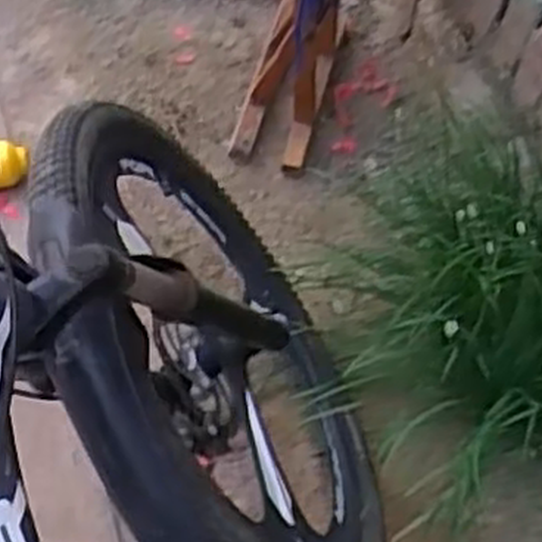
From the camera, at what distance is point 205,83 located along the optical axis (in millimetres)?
1406

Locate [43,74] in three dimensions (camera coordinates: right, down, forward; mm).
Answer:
(-321, -278, 1384)

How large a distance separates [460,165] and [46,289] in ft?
2.508

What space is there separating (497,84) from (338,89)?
0.850 ft

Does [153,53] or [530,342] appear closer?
[530,342]

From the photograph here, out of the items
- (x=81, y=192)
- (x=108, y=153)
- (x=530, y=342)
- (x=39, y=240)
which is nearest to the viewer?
(x=39, y=240)

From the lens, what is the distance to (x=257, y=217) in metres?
1.317

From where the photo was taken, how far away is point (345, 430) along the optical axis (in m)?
1.080

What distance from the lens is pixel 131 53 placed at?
4.754 feet

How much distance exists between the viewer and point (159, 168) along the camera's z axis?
1042mm

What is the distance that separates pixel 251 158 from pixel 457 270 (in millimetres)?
379

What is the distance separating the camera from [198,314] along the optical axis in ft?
2.516

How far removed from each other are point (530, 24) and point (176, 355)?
0.564 metres

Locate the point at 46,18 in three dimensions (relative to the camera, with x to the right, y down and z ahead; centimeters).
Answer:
(-33.6, -37.8, 146.4)

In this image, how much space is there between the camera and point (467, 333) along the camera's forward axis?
969 millimetres

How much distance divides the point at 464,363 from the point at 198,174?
34.3 cm

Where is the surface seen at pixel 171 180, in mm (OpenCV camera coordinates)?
(-107, -97, 1062)

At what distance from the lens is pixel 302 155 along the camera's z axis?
1326 mm

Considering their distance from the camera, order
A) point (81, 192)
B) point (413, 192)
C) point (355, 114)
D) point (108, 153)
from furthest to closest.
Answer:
point (355, 114) → point (413, 192) → point (108, 153) → point (81, 192)

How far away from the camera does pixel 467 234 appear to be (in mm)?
1043

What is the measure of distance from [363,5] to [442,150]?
0.294m

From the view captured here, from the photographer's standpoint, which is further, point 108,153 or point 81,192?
point 108,153

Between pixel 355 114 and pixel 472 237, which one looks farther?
pixel 355 114
